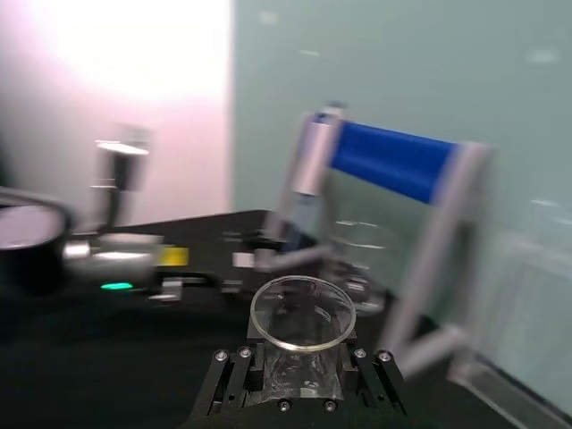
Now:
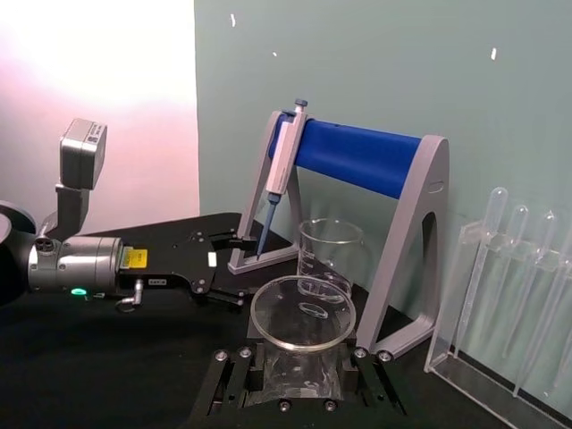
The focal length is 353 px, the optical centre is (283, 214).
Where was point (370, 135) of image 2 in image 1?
[408, 140]
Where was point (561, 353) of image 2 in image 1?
out of view
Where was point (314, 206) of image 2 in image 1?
[345, 209]
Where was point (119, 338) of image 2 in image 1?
[152, 331]
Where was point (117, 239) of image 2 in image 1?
[154, 237]
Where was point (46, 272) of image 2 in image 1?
[88, 267]
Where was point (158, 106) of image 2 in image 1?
[194, 104]
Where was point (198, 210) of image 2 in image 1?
[230, 206]
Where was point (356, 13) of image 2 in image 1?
[396, 13]
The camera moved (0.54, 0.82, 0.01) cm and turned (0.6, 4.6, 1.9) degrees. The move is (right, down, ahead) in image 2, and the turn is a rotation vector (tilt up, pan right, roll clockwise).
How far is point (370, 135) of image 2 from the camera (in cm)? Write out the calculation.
Match in image 1: (408, 140)
Lens distortion: small
Without the rotation = (408, 140) rotated by (-0.6, -4.6, -1.9) degrees = (374, 142)
Shift in y = 142 − 135 = 7 px, too small to triangulate
Estimated depth ≈ 42.1 cm
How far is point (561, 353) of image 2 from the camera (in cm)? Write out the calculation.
Match in image 1: out of view, so can't triangulate
Estimated depth ≈ 36.5 cm
